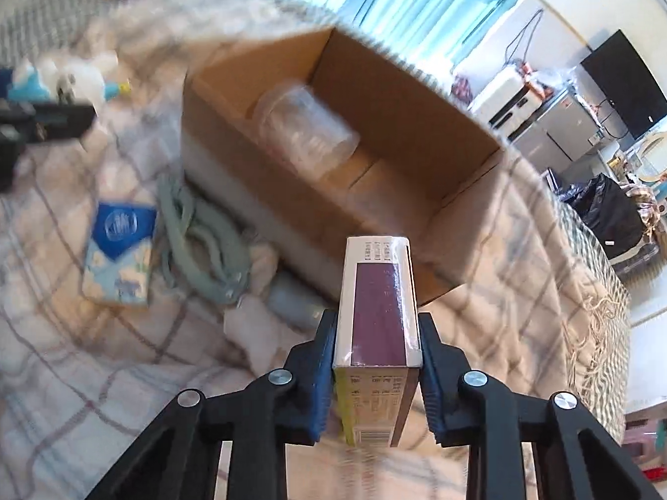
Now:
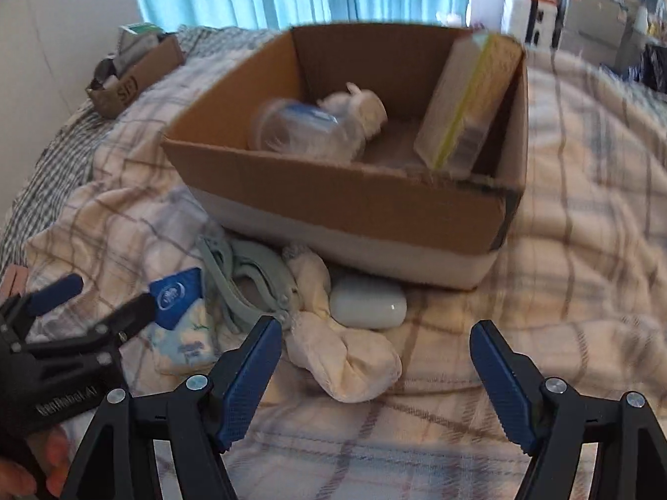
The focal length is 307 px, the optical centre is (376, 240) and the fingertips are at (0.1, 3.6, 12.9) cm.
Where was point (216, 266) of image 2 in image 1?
[174, 216]
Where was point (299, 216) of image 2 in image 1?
[269, 206]
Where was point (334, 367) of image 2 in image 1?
[265, 352]
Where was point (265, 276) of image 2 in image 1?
[221, 247]
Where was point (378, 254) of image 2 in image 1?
[320, 268]
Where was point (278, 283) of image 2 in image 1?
[235, 261]
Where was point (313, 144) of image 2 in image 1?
[302, 143]
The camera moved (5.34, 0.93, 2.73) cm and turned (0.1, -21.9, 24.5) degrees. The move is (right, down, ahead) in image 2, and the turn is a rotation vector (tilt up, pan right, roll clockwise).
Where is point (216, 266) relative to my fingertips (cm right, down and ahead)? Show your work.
Match in image 1: (174, 216)
Lens distortion: too large to triangulate
Depth ~ 20.3 cm
Right of the camera ~ -11.7 cm
Down from the camera ~ 1.9 cm
Offset = (right, down, depth) - fingertips = (-11.7, 1.9, 20.3) - (0.1, 3.6, 12.9) = (-11.8, -1.7, 7.4) cm
Between the fingers? no
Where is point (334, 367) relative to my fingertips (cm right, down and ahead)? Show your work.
Match in image 1: (265, 352)
Lens distortion: noticeable, but triangulation still works here
Corrected for the turn = (265, 352) rotated by (-0.1, 21.9, -24.5) degrees = (437, 359)
Parallax in x = 437 - 334 = 103 px
Pixels from centre = 437 - 376 = 61 px
Depth = (focal length * move right - pixels from centre * move ahead) / parallax = (307 * 5.34 - 61 * 2.73) / 103 = (1639.38 - 166.53) / 103 = 1472.85 / 103 = 14.3 cm
Right of the camera ~ -2.1 cm
Down from the camera ~ 6.3 cm
Offset = (right, down, depth) - fingertips = (-2.1, 6.3, 14.3) - (0.1, 3.6, 12.9) = (-2.2, 2.7, 1.4) cm
Between the fingers? no
